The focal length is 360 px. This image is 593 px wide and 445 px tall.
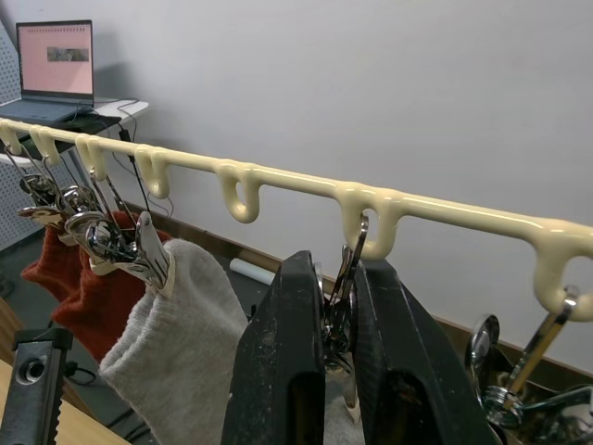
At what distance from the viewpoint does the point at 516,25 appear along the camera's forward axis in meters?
0.624

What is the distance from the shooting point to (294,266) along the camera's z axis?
0.278 ft

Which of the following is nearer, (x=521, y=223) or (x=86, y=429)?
(x=521, y=223)

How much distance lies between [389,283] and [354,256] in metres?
0.011

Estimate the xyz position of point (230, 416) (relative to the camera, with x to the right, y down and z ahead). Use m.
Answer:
(-0.011, 0.031, 0.057)

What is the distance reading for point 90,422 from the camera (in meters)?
0.261

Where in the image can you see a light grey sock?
(177, 343)

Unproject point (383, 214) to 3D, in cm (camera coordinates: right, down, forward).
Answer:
(2.0, -0.1, 8.6)

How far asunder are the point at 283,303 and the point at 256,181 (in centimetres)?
3.7

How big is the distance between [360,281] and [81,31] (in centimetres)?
119.3

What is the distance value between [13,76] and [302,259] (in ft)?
4.942

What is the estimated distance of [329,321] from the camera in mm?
80

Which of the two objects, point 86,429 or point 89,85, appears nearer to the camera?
point 86,429

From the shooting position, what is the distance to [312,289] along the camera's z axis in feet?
0.254

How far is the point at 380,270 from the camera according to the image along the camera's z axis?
0.272 ft

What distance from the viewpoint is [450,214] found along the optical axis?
0.079m

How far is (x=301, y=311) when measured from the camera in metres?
0.071

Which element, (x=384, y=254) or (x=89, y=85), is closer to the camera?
(x=384, y=254)
